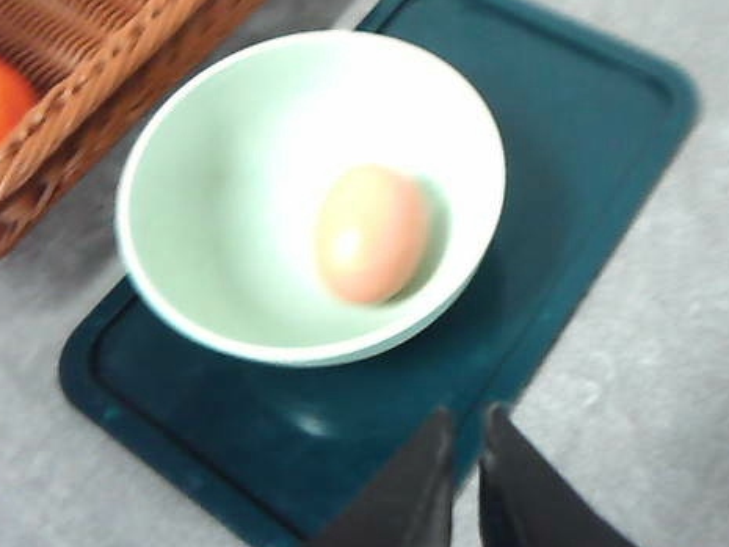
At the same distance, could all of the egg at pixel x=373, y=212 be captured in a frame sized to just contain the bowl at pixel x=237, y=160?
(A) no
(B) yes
(B) yes
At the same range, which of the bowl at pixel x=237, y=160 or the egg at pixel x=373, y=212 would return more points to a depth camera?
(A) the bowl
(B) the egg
(A) the bowl
